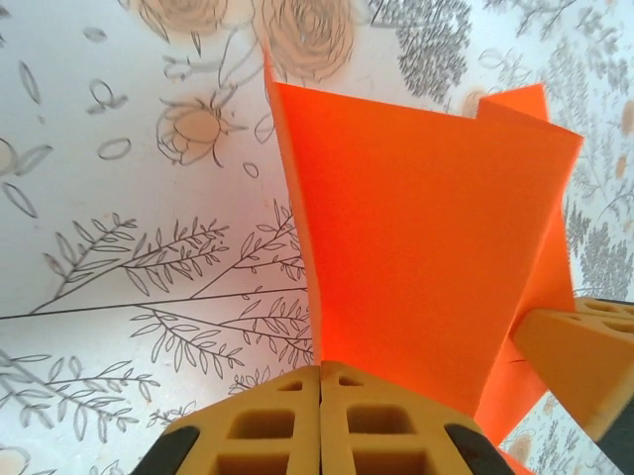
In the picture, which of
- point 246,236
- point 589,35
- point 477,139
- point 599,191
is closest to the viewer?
point 477,139

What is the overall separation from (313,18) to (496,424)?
160mm

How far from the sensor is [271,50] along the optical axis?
0.123 meters

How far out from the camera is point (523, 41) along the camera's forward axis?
0.206m

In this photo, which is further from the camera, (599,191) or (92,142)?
(599,191)

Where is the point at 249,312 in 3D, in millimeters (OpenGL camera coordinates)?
(-22, -26, -133)

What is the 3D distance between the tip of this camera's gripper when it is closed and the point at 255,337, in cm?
4.8

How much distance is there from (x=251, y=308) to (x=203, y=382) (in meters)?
0.028

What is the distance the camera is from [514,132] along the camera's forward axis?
0.242ft

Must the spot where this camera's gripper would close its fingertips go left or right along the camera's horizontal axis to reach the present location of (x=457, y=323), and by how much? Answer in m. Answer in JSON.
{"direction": "right", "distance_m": 0.030}

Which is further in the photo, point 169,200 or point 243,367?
point 243,367

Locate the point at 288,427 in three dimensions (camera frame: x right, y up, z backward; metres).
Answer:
(-0.004, -0.035, -0.071)

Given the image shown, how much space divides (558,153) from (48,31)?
0.113 m

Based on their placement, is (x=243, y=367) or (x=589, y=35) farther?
(x=589, y=35)

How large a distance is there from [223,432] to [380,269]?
4.5 centimetres

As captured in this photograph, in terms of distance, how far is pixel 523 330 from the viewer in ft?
0.466

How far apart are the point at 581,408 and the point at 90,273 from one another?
0.153 metres

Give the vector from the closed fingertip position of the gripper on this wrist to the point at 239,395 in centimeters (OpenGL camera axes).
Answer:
(-1.6, 0.4, 1.9)

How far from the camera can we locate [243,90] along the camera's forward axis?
0.120 meters

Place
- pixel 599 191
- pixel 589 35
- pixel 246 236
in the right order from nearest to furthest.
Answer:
pixel 246 236, pixel 589 35, pixel 599 191

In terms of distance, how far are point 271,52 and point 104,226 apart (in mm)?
73

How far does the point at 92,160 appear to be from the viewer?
9.9 cm

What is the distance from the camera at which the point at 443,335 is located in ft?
0.288

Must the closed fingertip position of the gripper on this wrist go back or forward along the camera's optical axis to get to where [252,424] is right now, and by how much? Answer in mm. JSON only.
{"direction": "back", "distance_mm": 21}

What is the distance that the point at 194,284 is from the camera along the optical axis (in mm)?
120

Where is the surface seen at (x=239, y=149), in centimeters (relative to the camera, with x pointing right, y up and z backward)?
(-2.3, 2.7, -12.2)

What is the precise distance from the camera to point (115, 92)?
0.327 feet
